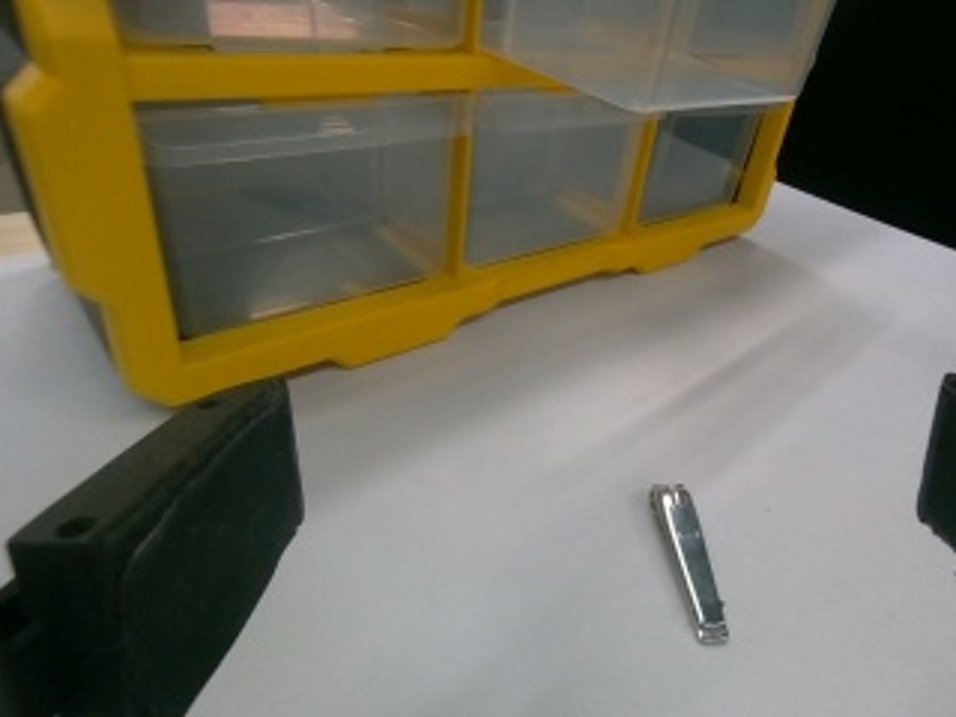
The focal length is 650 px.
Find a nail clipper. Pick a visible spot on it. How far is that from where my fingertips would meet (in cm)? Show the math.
Where the fingertips would meet: at (599, 401), depth ≈ 11.4 cm
Nail clipper: at (688, 560), depth ≈ 21.1 cm
Ahead = object depth - fingertip depth = 21.1 - 11.4 = 9.7 cm
Right of the fingertips ≈ 3.7 cm
Down from the fingertips ≈ 5.8 cm
Total distance = sqrt(ahead^2 + right^2 + down^2) = sqrt(9.7^2 + 3.7^2 + 5.8^2) = 11.9 cm
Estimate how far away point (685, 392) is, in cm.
29.9
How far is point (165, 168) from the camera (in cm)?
20.2
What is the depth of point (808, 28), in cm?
26.0
